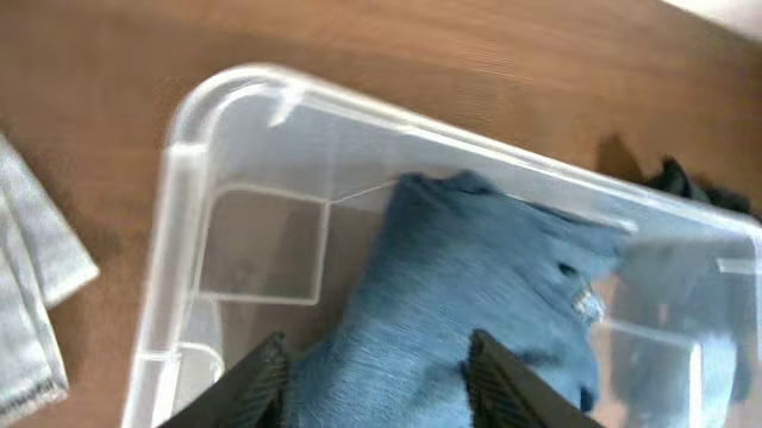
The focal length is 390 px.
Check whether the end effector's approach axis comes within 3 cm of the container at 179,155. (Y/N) N.
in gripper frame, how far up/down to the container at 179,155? The gripper's vertical error to the container at 179,155, expressed in its own frame, is 4.0 cm up.
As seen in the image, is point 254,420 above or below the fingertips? In the image, point 254,420 is below the fingertips.
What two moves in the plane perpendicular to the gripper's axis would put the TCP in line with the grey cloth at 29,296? You'd move 17.3 cm to the left and 4.6 cm down.
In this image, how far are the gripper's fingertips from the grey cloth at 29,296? About 19.6 cm from the grey cloth at 29,296.
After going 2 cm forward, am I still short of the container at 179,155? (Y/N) Y.
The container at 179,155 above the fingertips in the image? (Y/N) Y.
